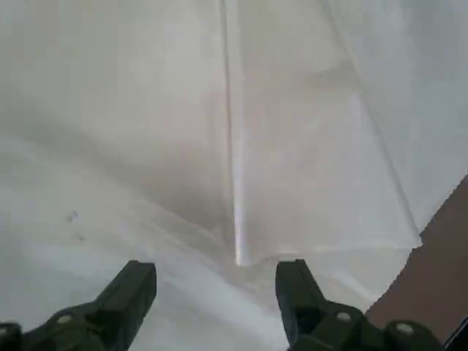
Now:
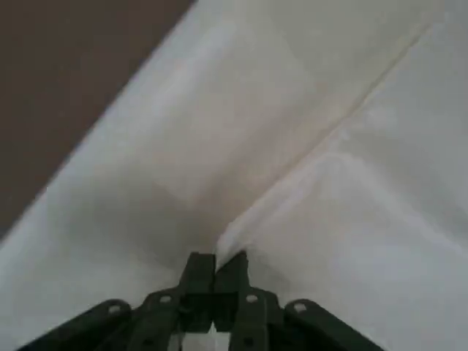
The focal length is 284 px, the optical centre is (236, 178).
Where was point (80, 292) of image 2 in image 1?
[11, 111]
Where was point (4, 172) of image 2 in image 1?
out of view
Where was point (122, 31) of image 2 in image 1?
out of view
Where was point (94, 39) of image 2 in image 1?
out of view
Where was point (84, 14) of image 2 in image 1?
out of view
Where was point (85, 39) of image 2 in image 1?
out of view
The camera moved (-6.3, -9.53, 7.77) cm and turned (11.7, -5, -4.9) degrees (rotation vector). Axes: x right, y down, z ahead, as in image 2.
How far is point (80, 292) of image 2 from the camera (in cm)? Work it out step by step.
Same point in image 1: (11, 111)
Lens distortion: small
Without the rotation = (11, 111) rotated by (-11.7, 5, 4.9) degrees = (58, 156)
Shift in y = 156 − 292 = -136 px
Pixels from centre = 156 − 178 = -22 px
Depth = (focal length × move down − pixels from centre × move ahead) / shift = (284 × (-9.53) − (-22) × 7.77) / (-136) = (-2706.52 − (-170.94)) / (-136) = -2535.58 / (-136) = 18.6 cm
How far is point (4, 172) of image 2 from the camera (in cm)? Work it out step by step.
Same point in image 1: out of view, so can't triangulate
Estimated depth ≈ 17.6 cm
